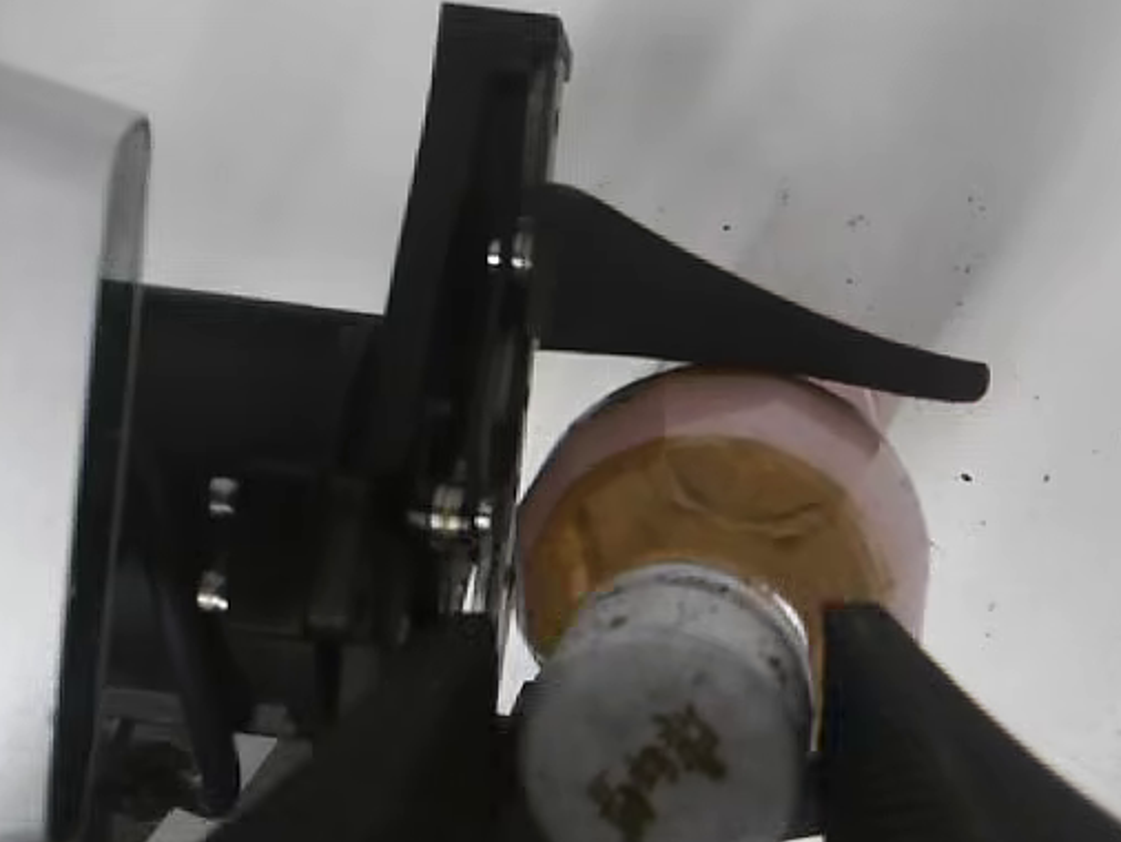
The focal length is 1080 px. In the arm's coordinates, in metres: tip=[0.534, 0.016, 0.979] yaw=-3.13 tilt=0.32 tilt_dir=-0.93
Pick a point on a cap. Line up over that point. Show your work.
Cap: at (667, 750)
Going straight down, the gripper lands at: (661, 691)
Error right in the image ≈ 0.003 m
Error up in the image ≈ 0.000 m
Image right, in the arm's axes = (cos(yaw), sin(yaw)) = (cos(-3.13), sin(-3.13)) = (-1.000, -0.012)
Image up, in the arm's axes = (-sin(yaw), cos(yaw)) = (0.012, -1.000)
Move = error right * image right + error up * image up = 0.003 * (-1.000, -0.012) + 0.000 * (0.012, -1.000) = (-0.003, 0.000) m
Goal = tip + move = (0.534, 0.016) + (-0.003, 0.000) = (0.531, 0.016) m
Length of the move = sqrt((-0.003)^2 + 0.000^2) = 0.003 m
Lined up already (within 0.02 m)? 0.003 < 0.02, so yes
